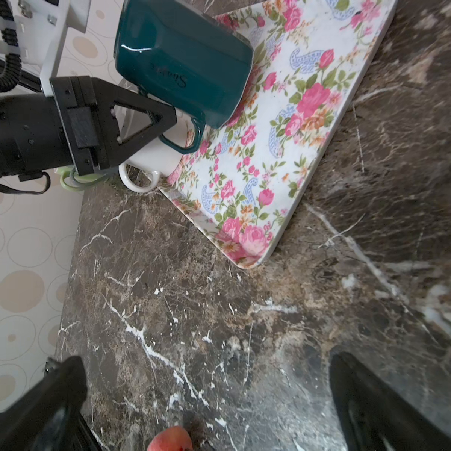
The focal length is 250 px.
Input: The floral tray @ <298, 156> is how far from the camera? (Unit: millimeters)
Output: 200
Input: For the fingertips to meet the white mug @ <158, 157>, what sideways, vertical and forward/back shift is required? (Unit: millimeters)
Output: 63 left, then 12 up, then 265 forward
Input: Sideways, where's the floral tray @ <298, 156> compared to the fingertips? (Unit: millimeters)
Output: 73 right
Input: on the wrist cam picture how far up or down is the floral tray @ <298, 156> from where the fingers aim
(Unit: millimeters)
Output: 42 up
